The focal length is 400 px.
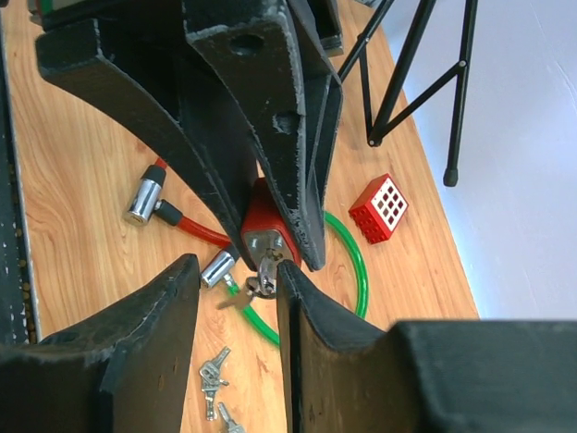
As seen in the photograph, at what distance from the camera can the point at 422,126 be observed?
0.827 m

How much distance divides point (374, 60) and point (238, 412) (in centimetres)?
66.7

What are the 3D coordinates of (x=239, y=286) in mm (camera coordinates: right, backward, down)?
(-53, -428, 76)

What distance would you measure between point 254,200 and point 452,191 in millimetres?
714

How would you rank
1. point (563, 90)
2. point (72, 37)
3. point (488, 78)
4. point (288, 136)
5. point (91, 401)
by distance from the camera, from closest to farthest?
1. point (91, 401)
2. point (72, 37)
3. point (288, 136)
4. point (563, 90)
5. point (488, 78)

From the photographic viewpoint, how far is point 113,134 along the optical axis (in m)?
0.381

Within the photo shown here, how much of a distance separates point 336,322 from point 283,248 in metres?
0.068

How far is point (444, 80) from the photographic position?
20.32 inches

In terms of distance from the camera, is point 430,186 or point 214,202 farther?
point 430,186

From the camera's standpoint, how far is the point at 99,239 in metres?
0.343

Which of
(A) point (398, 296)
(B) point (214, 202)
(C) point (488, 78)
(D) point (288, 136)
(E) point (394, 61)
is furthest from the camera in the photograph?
(E) point (394, 61)

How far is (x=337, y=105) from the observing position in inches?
6.56

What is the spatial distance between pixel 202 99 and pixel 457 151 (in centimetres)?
48.4

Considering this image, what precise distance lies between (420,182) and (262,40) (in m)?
0.717

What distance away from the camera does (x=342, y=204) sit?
58.7cm

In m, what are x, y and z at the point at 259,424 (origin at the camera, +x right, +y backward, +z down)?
(-0.030, -0.395, 0.208)

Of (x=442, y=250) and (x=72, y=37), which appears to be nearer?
(x=72, y=37)

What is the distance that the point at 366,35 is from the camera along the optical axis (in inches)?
19.39

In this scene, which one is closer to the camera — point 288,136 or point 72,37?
point 72,37

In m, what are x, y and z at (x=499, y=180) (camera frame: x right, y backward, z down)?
(0.372, -0.735, -0.063)

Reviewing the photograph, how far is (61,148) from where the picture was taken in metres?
0.343

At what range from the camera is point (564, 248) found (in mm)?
675

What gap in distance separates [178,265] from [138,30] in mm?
71
